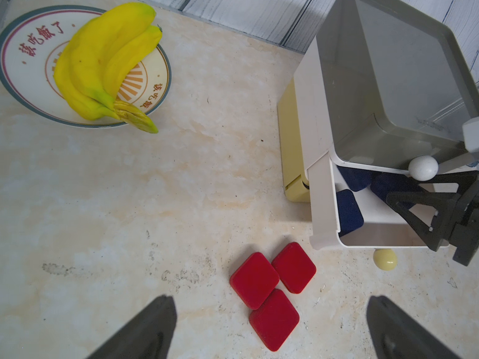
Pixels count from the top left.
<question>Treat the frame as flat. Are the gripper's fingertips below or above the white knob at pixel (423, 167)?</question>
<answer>below</answer>
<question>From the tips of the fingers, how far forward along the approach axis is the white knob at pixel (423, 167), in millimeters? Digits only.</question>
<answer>159</answer>
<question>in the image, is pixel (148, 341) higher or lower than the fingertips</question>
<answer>lower</answer>
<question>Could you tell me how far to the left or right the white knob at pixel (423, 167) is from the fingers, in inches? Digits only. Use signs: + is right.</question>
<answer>7.1</answer>
